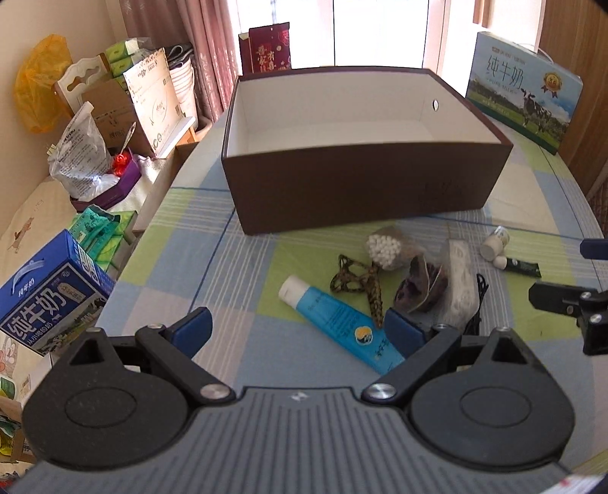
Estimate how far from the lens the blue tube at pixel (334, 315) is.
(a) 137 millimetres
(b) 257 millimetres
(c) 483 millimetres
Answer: b
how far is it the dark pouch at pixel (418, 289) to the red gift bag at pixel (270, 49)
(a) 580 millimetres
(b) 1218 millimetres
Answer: a
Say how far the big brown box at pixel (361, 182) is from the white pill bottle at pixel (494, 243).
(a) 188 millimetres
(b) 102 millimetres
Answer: a
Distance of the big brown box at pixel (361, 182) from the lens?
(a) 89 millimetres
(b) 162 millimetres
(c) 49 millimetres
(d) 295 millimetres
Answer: d
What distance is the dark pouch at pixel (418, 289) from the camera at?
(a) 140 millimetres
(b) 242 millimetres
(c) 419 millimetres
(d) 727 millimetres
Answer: b
